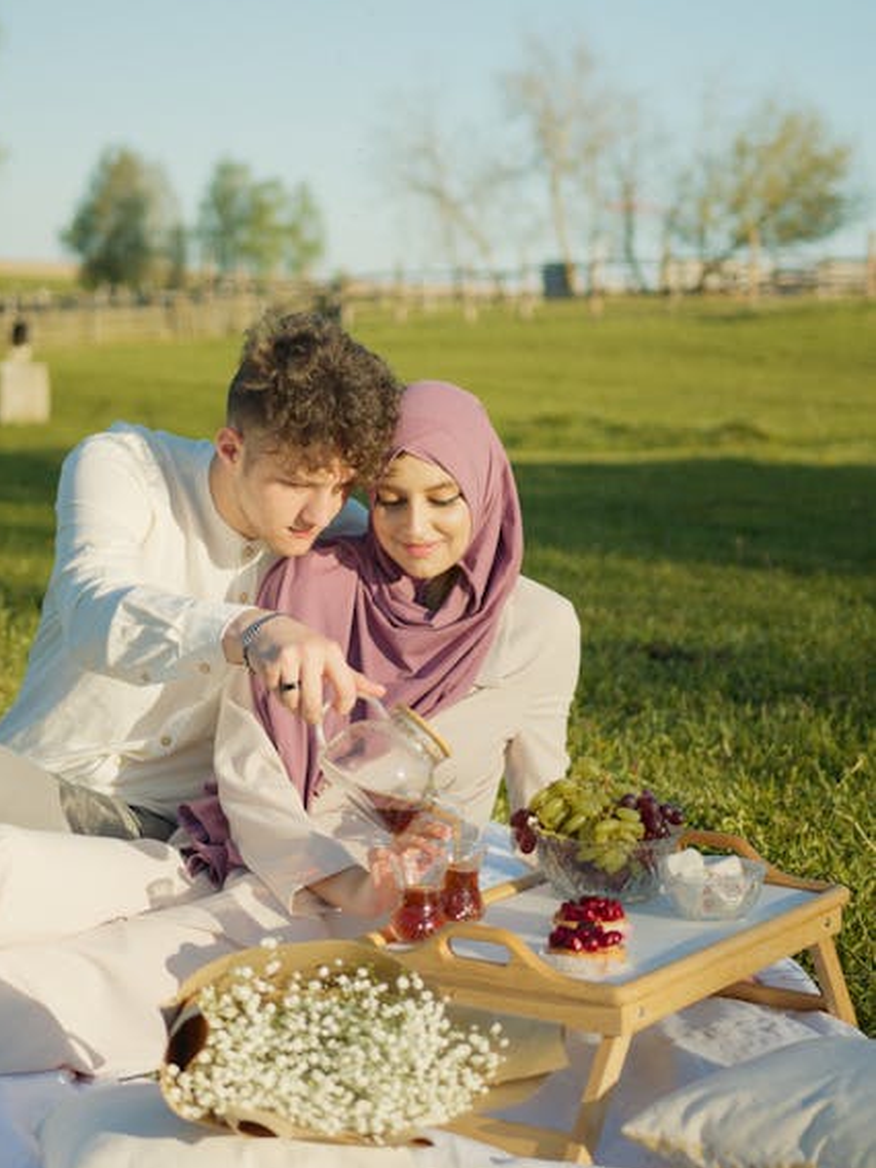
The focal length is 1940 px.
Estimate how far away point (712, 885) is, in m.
4.31
